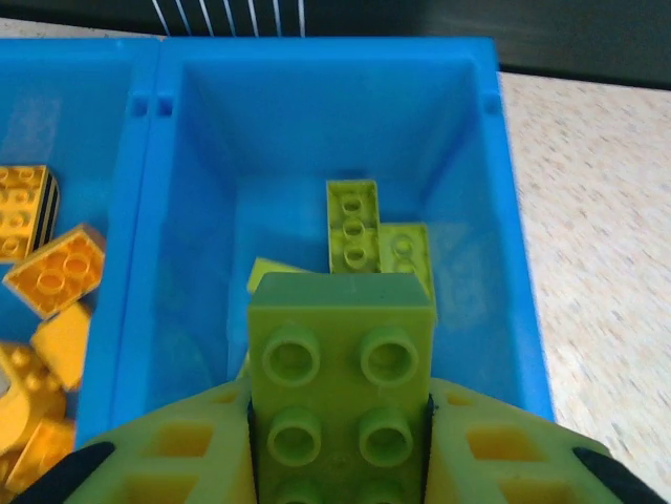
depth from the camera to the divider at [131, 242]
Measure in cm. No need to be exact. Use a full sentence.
From the lens, the divider at [131, 242] is about 16 cm away.
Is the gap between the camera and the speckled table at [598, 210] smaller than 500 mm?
yep
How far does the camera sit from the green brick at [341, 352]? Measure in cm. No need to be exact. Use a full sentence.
From the viewpoint of this photo, the green brick at [341, 352] is 7 cm away.
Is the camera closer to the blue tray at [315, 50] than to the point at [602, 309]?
yep
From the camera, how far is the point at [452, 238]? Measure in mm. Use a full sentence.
The point at [452, 238] appears at a camera distance of 219 mm.
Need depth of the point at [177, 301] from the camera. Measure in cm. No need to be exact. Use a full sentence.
The z-distance from the camera to the point at [177, 301] is 17 cm.
